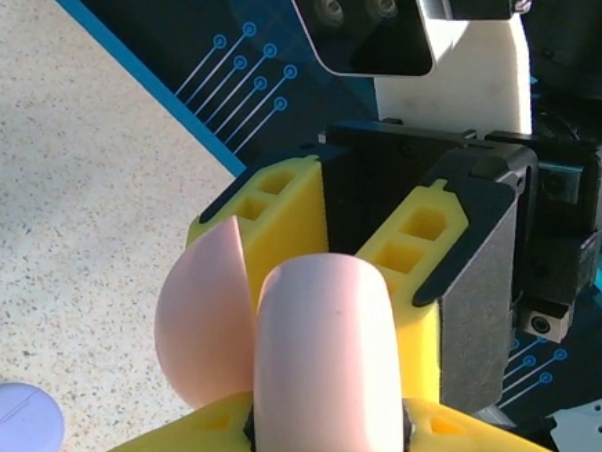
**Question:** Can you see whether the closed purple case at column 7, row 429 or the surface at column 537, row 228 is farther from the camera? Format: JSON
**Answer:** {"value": "closed purple case at column 7, row 429"}

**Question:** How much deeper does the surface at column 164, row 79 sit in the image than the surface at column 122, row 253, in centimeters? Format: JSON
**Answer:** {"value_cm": 28.6}

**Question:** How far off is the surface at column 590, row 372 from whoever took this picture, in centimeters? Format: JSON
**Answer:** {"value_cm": 73.1}

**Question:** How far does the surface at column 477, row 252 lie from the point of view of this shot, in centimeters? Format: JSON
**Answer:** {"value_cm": 11.1}

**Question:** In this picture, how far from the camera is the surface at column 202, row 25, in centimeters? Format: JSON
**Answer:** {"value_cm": 69.6}

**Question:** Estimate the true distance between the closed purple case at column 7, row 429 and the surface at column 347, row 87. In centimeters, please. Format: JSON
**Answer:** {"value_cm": 53.4}

